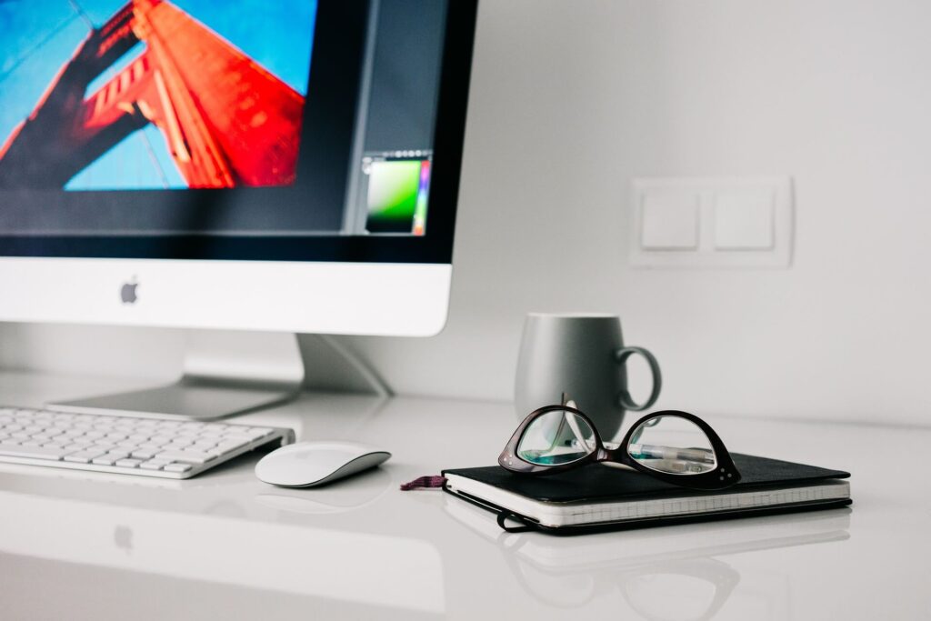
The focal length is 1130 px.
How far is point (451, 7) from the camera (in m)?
0.931
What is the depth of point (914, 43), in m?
0.990
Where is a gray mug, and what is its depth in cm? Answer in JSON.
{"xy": [578, 366], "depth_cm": 84.4}
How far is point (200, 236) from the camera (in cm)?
97.5
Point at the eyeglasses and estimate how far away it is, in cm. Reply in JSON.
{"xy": [637, 450], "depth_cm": 65.5}
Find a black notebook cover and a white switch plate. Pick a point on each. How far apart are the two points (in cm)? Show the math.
Black notebook cover: pixel (645, 487), depth ~ 63.2 cm
White switch plate: pixel (713, 225), depth ~ 103.4 cm
Difference in the image plane ~ 21.8 cm
Depth difference = 103.4 - 63.2 = 40.2 cm
Distance = sqrt(difference in the image plane**2 + depth difference**2) = sqrt(21.8**2 + 40.2**2) = 45.7 cm
